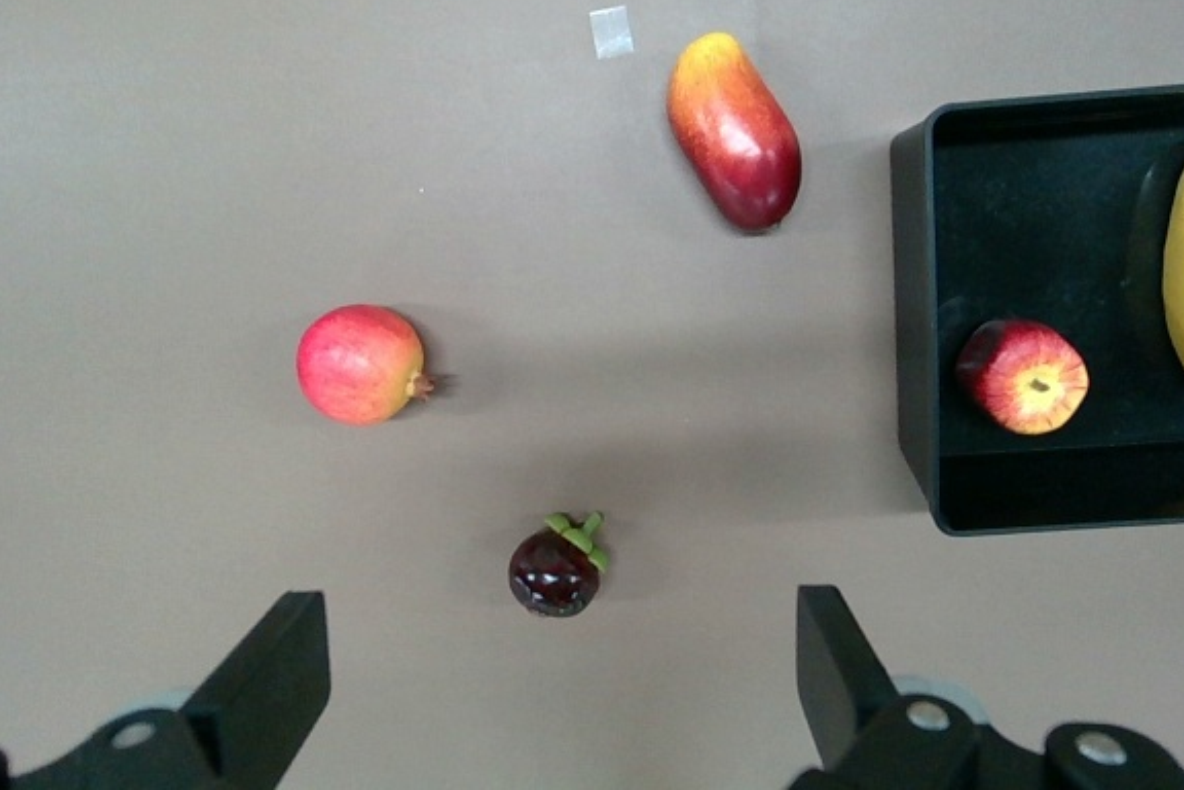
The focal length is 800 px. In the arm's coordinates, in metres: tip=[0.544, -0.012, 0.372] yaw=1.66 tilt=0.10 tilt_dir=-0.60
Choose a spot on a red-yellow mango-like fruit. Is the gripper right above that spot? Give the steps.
Red-yellow mango-like fruit: at (730, 126)
Spot straight below the gripper: (638, 304)
Error right in the image ≈ 0.057 m
Error up in the image ≈ 0.112 m
Image right, in the arm's axes = (cos(yaw), sin(yaw)) = (cos(1.66), sin(1.66)) = (-0.089, 0.996)
Image up, in the arm's axes = (-sin(yaw), cos(yaw)) = (-0.996, -0.089)
Move = error right · image right + error up · image up = 0.057 · (-0.089, 0.996) + 0.112 · (-0.996, -0.089) = (-0.117, 0.047) m
New position = tip + move = (0.544, -0.012) + (-0.117, 0.047) = (0.427, 0.035) m
Distance to move = √((-0.117)² + 0.047²) = 0.126 m
Lined up (within 0.02 m)? 0.126 ≥ 0.02, so no
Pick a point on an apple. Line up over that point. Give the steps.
Apple: at (1018, 367)
Spot straight below the gripper: (638, 304)
Error right in the image ≈ 0.227 m
Error up in the image ≈ -0.029 m
Image right, in the arm's axes = (cos(yaw), sin(yaw)) = (cos(1.66), sin(1.66)) = (-0.089, 0.996)
Image up, in the arm's axes = (-sin(yaw), cos(yaw)) = (-0.996, -0.089)
Move = error right · image right + error up · image up = 0.227 · (-0.089, 0.996) + (-0.029) · (-0.996, -0.089) = (0.009, 0.229) m
New position = tip + move = (0.544, -0.012) + (0.009, 0.229) = (0.553, 0.217) m
Distance to move = √(0.009² + 0.229²) = 0.229 m
Lined up before the move (within 0.02 m)? 0.229 ≥ 0.02, so no
